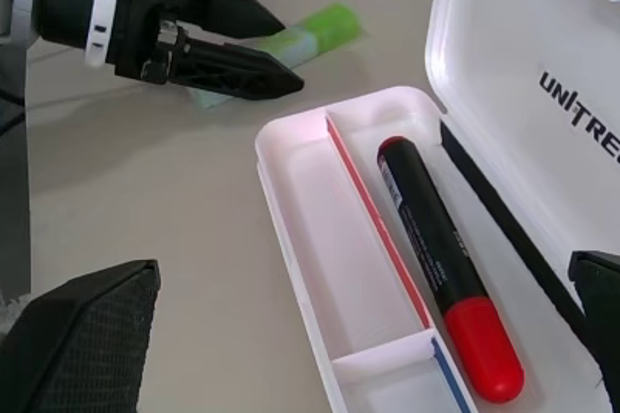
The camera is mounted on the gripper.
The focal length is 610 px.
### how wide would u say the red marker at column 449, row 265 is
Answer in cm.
1.7

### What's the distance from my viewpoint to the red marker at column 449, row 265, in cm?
22.1

